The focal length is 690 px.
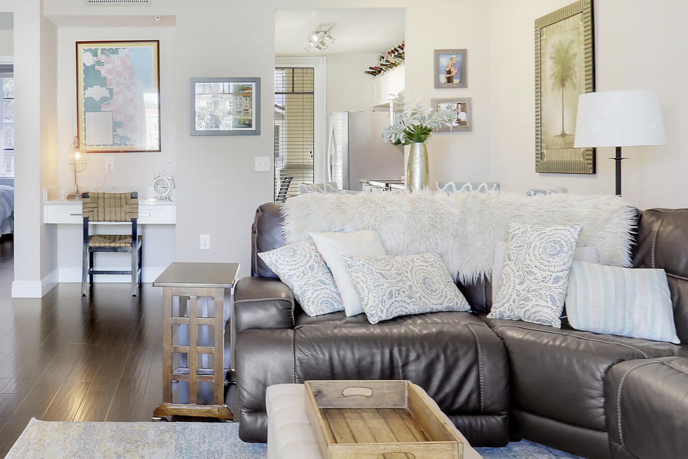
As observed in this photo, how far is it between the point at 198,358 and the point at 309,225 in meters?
0.81

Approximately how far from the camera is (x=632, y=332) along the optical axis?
301 centimetres

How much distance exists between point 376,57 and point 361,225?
629 centimetres

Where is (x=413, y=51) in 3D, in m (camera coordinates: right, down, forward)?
(0.52, -1.44, 5.68)

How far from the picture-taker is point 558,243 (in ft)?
10.4

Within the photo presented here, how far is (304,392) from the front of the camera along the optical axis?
2282 mm

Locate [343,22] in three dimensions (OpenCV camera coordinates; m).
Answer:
(-0.03, -2.13, 7.06)

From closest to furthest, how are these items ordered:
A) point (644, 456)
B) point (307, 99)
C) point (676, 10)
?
point (644, 456) → point (676, 10) → point (307, 99)

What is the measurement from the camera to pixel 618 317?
3031 mm

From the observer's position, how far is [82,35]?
565 cm

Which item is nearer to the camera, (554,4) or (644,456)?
(644,456)

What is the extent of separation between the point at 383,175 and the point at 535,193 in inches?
131

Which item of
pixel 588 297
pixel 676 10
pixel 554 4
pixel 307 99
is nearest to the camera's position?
pixel 588 297

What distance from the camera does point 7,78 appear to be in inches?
349

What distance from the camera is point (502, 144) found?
18.4 feet

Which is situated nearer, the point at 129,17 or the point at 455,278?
the point at 455,278

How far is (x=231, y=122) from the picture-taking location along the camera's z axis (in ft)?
18.1

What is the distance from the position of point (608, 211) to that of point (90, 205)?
354cm

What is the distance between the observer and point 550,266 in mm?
3159

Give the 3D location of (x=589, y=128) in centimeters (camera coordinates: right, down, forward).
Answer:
(108, -49, 351)

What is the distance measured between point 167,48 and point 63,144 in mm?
1290

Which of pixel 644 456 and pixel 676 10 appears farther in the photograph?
pixel 676 10

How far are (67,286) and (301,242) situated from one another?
322 cm
